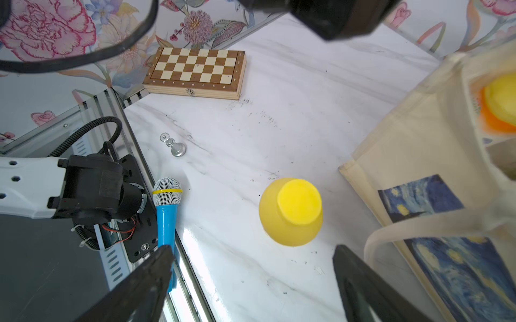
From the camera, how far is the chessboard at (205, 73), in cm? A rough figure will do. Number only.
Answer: 44
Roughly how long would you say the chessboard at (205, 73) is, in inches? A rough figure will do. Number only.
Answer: 10
